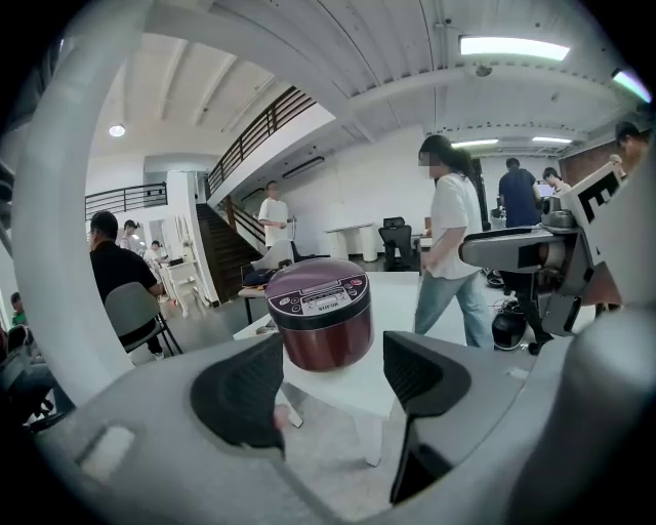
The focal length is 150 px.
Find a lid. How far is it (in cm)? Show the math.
Pixel: (315, 272)
Edge pixels: (268, 282), (358, 267)
Apparent span = √((358 - 268)² + (282 - 267)²) = 91 px
Physical span ≈ 22.6 cm
Distance = focal length · physical span / apparent span = 150 · 22.6 / 91 = 37.3 cm
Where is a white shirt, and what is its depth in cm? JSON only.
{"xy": [454, 208], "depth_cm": 59.6}
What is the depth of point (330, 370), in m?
0.274
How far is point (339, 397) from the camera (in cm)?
26.2
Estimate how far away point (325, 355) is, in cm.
26.1
